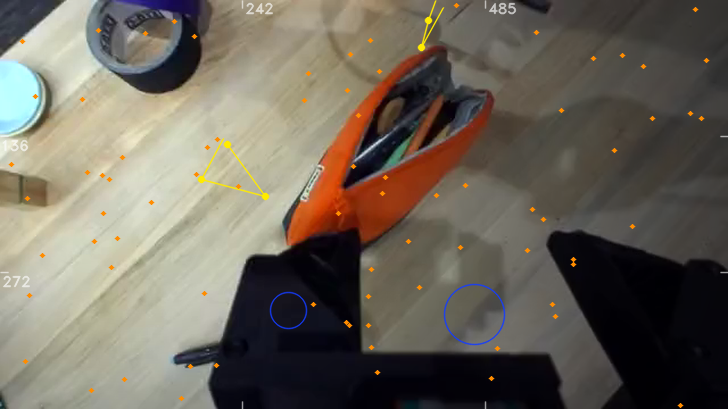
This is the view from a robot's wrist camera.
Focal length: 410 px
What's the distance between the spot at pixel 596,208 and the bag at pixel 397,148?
~8.4 inches
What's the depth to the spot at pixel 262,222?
~16.7 inches
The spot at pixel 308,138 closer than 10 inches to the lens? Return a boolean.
false
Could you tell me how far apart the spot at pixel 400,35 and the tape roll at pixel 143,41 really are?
~10.9 inches
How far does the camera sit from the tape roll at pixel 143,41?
~17.5 inches
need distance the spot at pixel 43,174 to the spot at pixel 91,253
~3.9 inches
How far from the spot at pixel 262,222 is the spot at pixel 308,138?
~3.9 inches
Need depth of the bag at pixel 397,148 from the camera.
~15.7 inches
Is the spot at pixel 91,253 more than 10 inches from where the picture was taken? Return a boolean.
true
